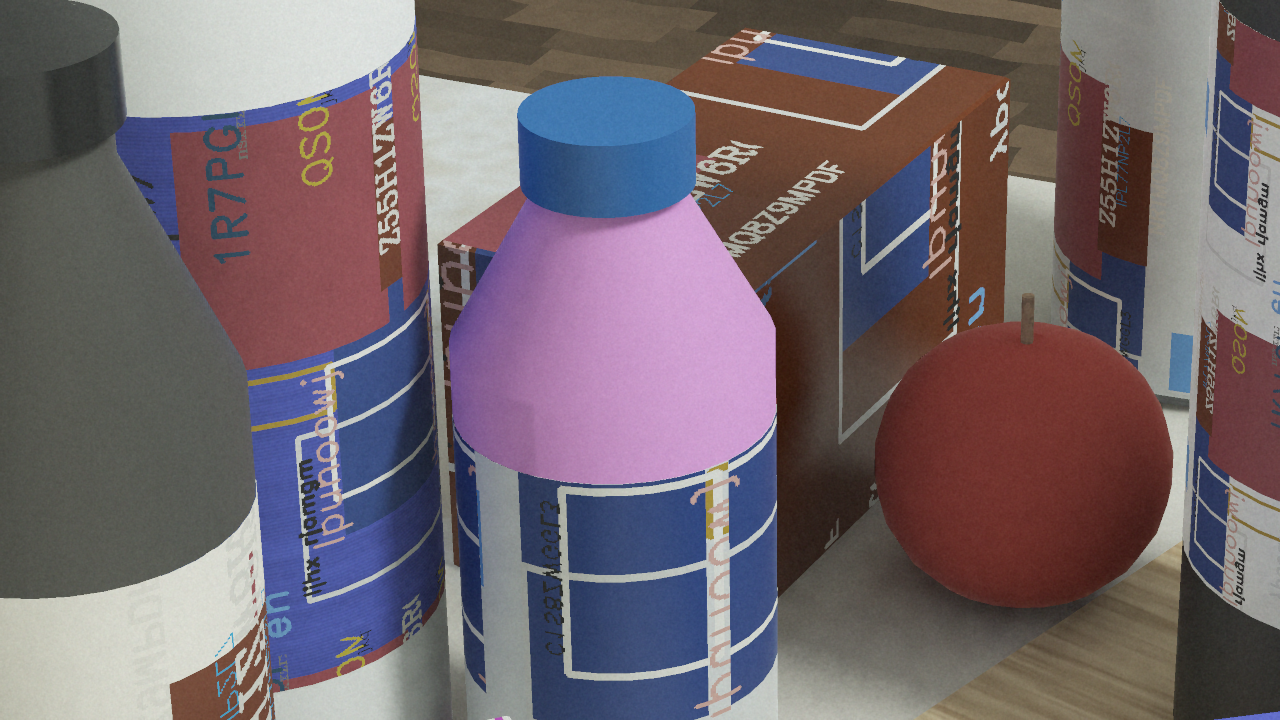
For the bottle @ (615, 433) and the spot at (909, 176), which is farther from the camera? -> spot at (909, 176)
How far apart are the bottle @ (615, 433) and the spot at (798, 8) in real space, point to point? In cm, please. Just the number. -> 291.9
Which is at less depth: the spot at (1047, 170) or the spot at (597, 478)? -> spot at (597, 478)
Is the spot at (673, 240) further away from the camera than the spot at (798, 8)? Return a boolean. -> false
